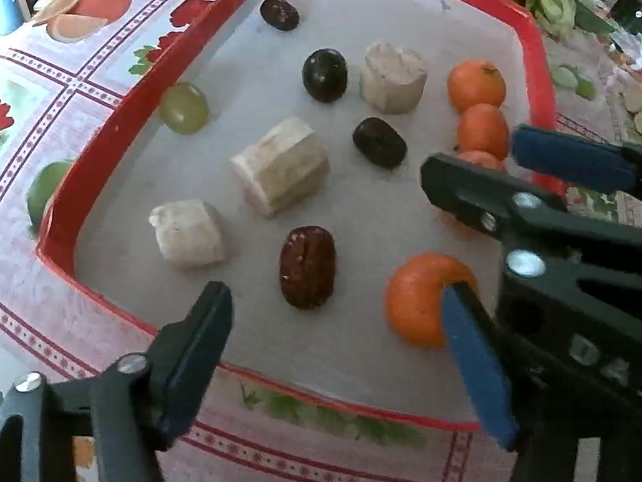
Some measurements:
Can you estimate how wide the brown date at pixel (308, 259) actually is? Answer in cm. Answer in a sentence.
That'd be about 2.1 cm.
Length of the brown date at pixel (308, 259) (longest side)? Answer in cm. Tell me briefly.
Estimated 3.1 cm.
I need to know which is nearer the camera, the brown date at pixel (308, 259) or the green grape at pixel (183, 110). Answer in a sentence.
The brown date is closest.
